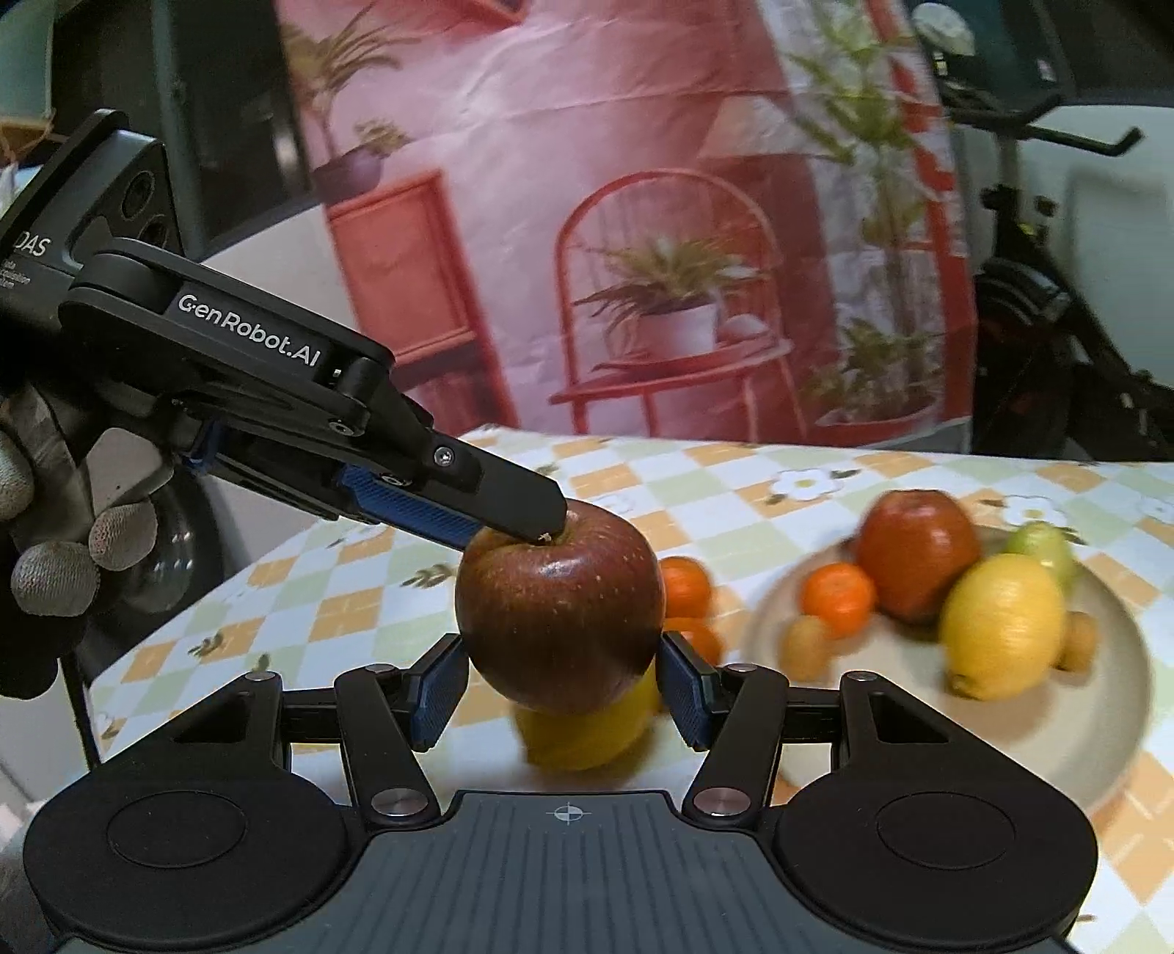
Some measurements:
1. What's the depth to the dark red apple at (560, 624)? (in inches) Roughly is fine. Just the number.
5
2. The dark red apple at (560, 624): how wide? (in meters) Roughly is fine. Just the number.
0.05
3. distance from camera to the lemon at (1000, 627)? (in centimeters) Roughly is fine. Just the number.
15
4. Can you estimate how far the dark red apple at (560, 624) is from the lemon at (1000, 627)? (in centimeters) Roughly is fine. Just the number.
17
